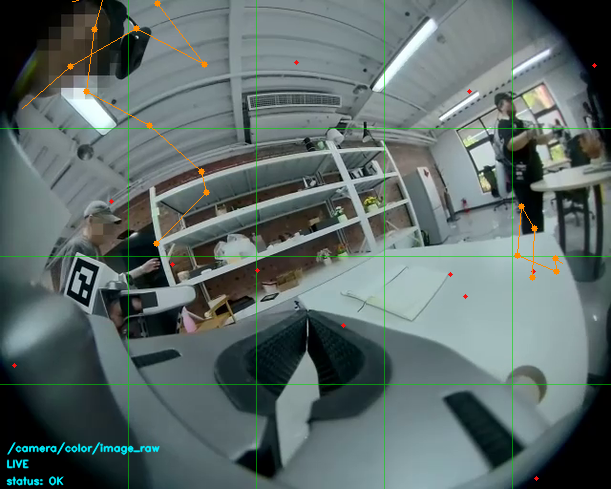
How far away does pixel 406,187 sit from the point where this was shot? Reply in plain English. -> 246cm.
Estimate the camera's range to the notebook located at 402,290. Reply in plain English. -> Close to 36cm.
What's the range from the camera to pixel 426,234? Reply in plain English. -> 232cm, roughly.
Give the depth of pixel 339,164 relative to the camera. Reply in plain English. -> Roughly 153cm.
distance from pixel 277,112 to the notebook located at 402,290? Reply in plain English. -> My estimate is 222cm.
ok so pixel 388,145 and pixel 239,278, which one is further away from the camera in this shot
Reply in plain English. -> I think pixel 388,145.
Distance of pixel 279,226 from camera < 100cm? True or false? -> False.
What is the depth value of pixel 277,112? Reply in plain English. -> Its depth is about 147cm.
